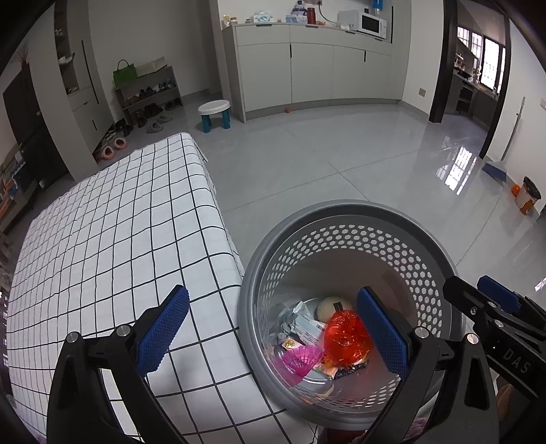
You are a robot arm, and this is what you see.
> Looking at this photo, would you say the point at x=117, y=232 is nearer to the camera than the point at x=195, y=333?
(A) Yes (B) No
(B)
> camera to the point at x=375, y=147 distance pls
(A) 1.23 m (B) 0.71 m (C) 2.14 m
(A)
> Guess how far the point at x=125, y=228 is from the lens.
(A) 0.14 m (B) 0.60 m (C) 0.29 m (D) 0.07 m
(C)
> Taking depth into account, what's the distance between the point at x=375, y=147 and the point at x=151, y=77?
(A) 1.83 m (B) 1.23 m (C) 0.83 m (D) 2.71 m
(D)
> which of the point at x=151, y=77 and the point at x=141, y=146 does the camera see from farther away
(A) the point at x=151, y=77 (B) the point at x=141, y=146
(A)
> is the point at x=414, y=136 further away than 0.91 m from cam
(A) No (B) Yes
(B)
